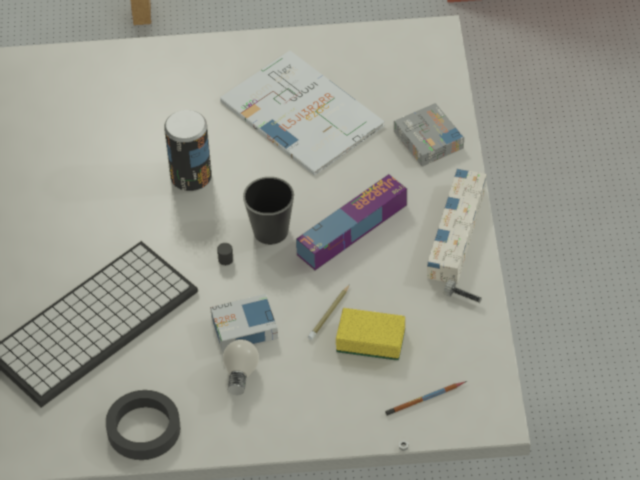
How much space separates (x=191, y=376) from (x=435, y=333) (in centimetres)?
36.2

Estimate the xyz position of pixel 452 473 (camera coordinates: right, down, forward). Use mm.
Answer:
(231, 407, 3635)

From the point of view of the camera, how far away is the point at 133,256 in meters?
3.139

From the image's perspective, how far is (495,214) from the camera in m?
4.013

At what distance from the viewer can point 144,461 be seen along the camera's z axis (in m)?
2.921

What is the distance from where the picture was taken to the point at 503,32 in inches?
170.54

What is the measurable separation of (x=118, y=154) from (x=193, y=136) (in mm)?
194

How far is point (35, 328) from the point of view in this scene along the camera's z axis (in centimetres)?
305.5

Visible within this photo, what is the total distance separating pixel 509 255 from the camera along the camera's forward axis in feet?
12.948

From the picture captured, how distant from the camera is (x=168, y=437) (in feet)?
9.569

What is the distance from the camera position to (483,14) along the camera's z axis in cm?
436.7

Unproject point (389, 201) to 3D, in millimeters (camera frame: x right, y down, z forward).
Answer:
(106, -58, 3166)

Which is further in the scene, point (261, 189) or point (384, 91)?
point (384, 91)

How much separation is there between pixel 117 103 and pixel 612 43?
1332 mm

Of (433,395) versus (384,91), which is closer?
(433,395)

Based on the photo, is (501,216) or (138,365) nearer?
(138,365)

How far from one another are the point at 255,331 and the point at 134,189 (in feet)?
1.189
